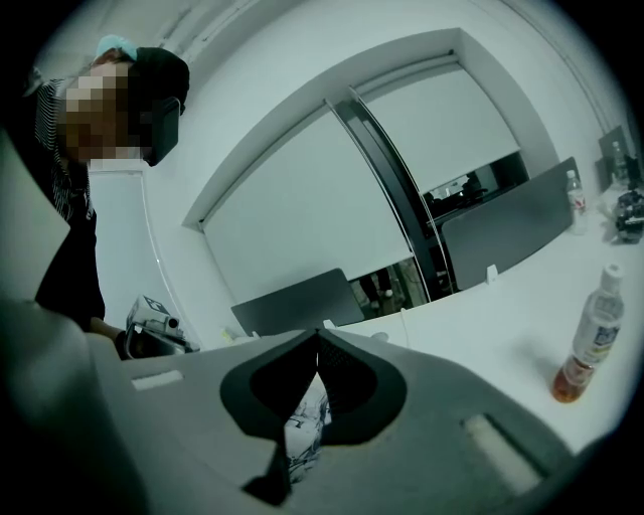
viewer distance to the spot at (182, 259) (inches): 35.6
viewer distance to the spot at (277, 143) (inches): 27.4
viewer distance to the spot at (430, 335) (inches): 13.1
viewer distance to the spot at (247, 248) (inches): 36.5
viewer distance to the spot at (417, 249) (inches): 23.5
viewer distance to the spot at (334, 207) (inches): 26.5
